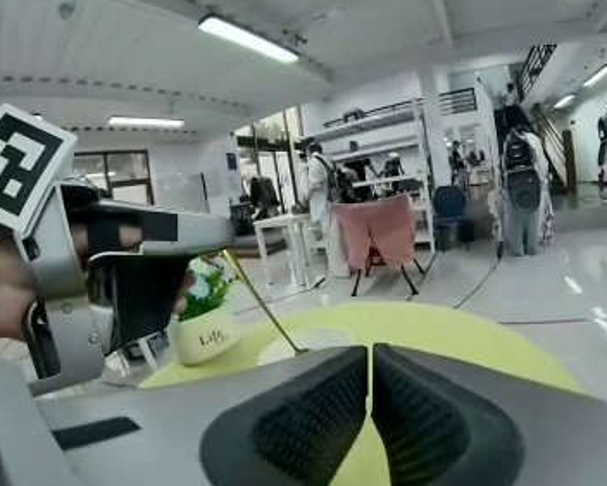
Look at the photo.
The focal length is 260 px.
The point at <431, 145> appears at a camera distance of 321 centimeters.
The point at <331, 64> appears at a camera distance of 354 centimeters.
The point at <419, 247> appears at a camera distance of 341 centimeters.
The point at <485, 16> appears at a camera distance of 202 centimeters.
